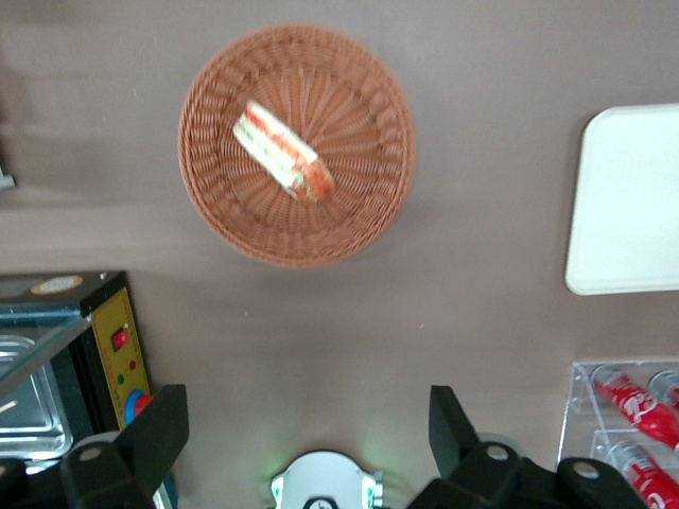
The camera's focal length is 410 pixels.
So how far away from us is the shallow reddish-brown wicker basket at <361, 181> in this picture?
about 562 mm
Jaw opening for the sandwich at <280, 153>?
about 52 mm
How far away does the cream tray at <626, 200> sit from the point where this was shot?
about 582 mm
